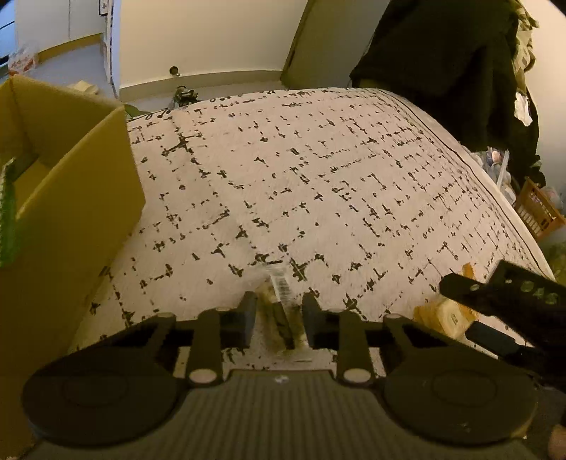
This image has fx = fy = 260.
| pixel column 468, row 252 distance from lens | 0.247 m |
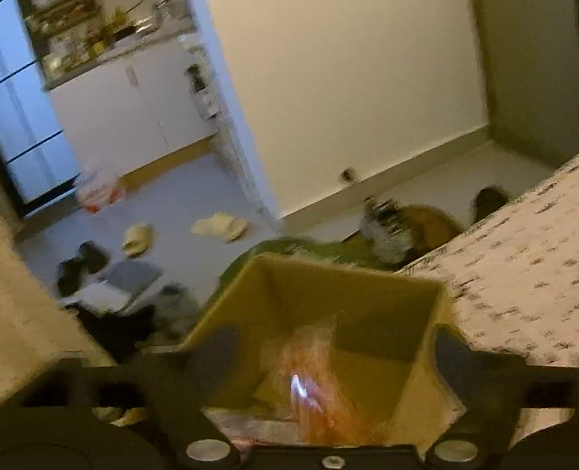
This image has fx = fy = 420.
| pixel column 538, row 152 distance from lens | 1.341 m |
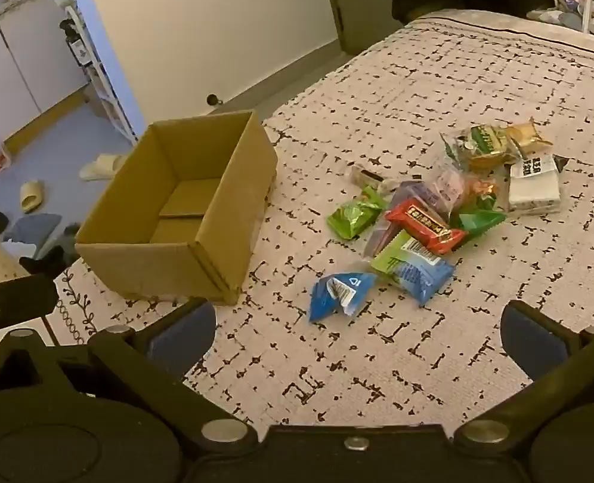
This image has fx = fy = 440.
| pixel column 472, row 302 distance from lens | 0.341 m |
